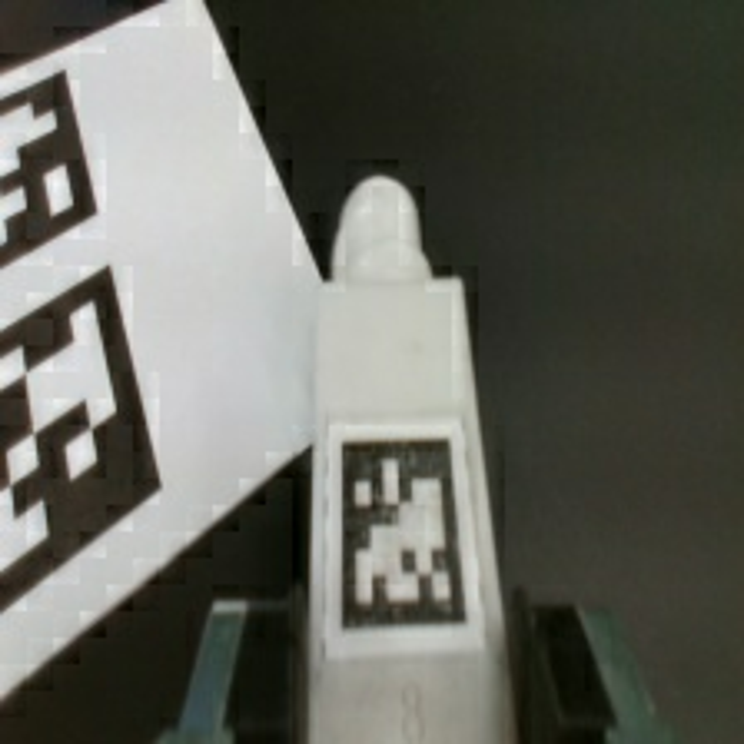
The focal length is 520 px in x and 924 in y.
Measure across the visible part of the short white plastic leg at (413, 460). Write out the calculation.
Actual size ≈ 2.6 cm
Opposite edges: (313, 460), (483, 460)
Apparent size = 483 − 313 = 170 px
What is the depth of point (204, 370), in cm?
13.6
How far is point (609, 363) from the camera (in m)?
0.141
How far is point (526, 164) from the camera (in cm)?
17.1
